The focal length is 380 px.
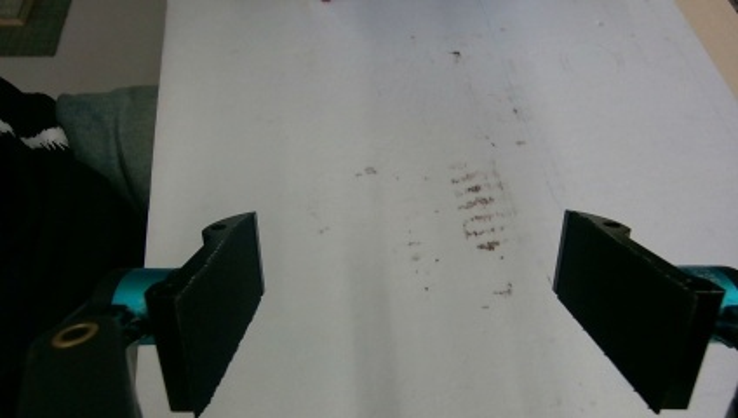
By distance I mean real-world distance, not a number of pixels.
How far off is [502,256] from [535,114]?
13.4 centimetres

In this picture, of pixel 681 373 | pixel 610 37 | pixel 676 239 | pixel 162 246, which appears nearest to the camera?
pixel 681 373

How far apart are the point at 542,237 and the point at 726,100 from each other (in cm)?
23.7

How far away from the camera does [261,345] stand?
0.239 metres

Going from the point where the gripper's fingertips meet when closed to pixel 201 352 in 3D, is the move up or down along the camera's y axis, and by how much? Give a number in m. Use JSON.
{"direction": "down", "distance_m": 0.020}

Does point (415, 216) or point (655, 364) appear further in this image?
point (415, 216)

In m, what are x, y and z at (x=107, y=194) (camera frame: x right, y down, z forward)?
(-0.246, -0.013, 0.353)

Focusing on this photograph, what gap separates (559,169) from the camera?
301 mm

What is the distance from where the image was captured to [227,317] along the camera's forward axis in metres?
0.080

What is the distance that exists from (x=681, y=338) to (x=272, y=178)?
25.8 centimetres

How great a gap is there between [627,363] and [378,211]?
209mm

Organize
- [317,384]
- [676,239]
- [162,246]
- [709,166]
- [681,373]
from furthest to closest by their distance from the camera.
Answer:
[709,166], [676,239], [162,246], [317,384], [681,373]

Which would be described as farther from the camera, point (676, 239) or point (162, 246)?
point (676, 239)

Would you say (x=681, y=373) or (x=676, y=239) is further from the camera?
(x=676, y=239)

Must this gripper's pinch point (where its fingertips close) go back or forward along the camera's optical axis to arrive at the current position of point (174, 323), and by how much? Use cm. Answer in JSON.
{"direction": "back", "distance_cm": 4.9}

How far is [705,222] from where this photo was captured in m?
0.290

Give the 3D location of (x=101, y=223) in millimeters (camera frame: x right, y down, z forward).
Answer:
(-241, 14, 340)

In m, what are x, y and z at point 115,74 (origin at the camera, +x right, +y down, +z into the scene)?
(-0.747, -0.398, 1.110)

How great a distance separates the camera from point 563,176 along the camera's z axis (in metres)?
0.299

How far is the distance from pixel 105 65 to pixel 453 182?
1.258m

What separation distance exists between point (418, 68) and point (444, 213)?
0.452 ft

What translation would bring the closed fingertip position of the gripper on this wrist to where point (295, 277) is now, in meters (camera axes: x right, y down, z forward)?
(-0.058, 0.040, 0.144)

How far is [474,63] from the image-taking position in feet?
1.113

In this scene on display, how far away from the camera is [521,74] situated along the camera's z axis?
33.7 cm

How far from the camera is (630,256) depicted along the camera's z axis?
7.6 cm

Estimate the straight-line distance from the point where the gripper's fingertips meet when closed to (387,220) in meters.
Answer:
0.165

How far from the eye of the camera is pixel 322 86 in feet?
1.053
